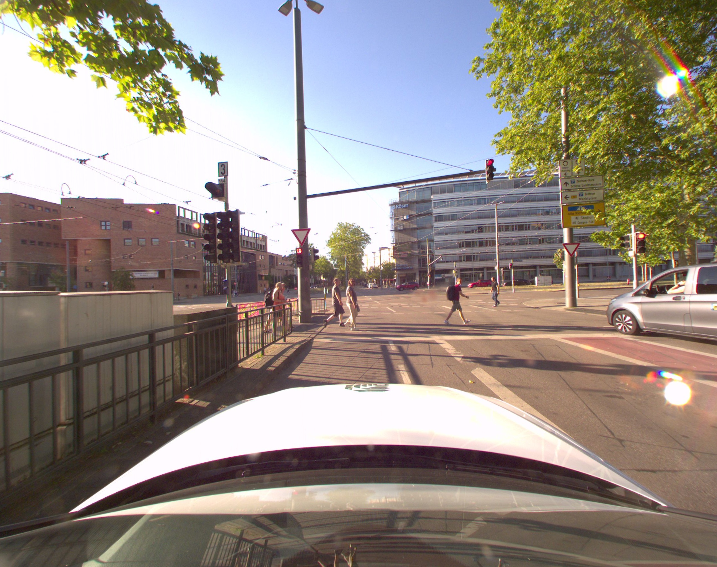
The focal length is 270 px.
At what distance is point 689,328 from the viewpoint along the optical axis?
5.97 meters

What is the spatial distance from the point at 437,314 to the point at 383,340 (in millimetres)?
6576

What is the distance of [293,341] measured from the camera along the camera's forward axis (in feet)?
23.2

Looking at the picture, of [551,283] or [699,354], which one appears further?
[551,283]

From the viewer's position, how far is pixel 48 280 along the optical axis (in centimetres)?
5546

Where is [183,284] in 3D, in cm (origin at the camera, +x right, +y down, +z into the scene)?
(-3953, 54, 5903)

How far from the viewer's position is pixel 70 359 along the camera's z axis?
2.28 meters

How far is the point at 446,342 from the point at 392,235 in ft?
204

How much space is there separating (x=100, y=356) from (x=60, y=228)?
84.9 meters

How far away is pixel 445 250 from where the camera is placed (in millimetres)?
63432

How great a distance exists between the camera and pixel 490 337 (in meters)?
7.43

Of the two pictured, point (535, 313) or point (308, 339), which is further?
point (535, 313)

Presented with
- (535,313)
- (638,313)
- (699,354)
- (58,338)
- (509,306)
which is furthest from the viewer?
(509,306)

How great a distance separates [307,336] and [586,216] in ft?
49.8

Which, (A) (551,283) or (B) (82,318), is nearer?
(B) (82,318)

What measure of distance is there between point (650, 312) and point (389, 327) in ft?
22.7

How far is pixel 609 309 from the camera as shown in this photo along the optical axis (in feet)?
25.6

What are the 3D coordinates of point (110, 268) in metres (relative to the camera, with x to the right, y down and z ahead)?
(-51.86, -2.71, 55.06)

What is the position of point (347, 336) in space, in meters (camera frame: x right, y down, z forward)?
(-0.46, 1.59, 7.87)

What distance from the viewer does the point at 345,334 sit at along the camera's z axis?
8.17 meters

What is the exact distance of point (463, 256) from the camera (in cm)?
6303

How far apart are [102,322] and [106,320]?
3 centimetres

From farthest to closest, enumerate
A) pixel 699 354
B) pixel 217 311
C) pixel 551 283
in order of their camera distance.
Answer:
pixel 551 283, pixel 699 354, pixel 217 311
